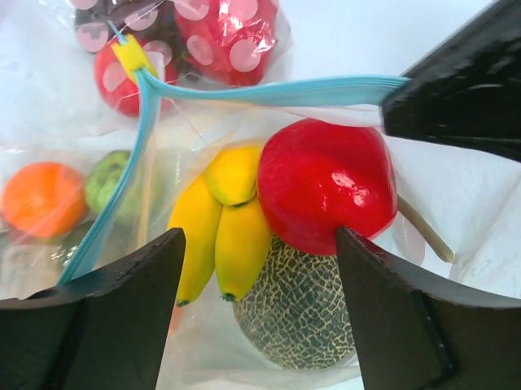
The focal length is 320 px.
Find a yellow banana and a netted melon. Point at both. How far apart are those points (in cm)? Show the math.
Yellow banana: pixel (245, 235), depth ~ 17.2 cm
Netted melon: pixel (291, 316), depth ~ 19.0 cm
Gap in the image plane ~ 5.8 cm
Depth gap = 19.0 - 17.2 = 1.8 cm
Distance = sqrt(gap in the image plane**2 + depth gap**2) = sqrt(5.8**2 + 1.8**2) = 6.1 cm
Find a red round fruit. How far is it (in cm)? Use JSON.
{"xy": [326, 175], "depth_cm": 13.3}
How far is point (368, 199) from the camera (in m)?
0.137
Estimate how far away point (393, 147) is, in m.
0.289
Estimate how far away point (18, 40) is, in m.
0.318
